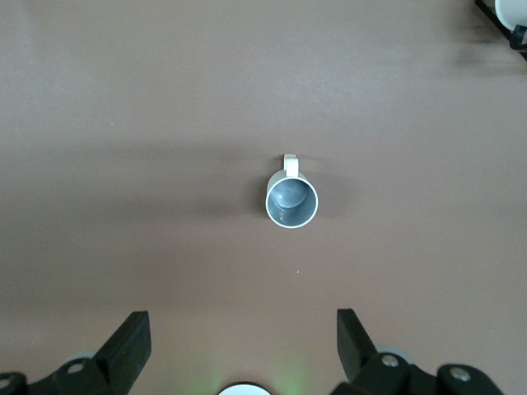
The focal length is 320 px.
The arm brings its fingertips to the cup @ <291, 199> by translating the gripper 6.3 centimeters to the right, 1.0 centimeters up and 42.0 centimeters forward.
